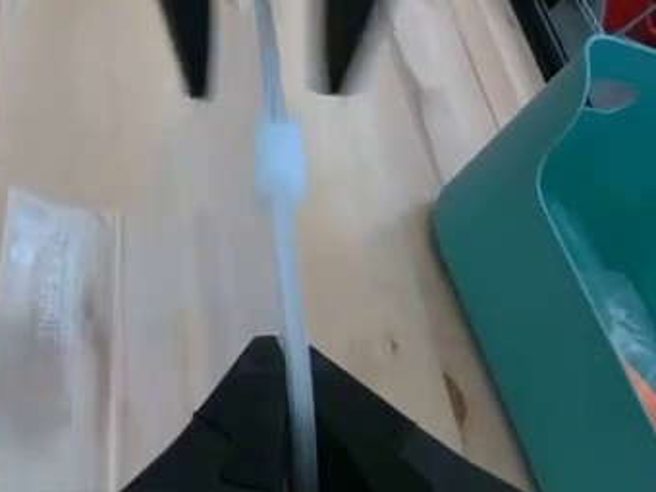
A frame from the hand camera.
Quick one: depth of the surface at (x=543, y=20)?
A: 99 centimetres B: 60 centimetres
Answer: B
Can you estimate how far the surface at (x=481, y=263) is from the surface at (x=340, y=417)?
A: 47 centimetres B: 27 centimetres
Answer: B
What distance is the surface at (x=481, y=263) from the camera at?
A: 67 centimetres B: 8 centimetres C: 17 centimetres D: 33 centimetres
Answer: D
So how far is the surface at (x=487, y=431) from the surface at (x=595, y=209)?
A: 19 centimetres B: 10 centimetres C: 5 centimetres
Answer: A
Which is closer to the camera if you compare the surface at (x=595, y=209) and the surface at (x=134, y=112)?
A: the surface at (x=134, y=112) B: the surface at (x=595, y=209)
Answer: A
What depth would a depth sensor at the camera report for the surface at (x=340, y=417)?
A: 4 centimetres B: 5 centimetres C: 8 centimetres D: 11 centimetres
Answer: C
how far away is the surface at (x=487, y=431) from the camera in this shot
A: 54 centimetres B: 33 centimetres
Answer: B
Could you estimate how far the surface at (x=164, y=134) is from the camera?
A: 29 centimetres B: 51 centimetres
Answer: A
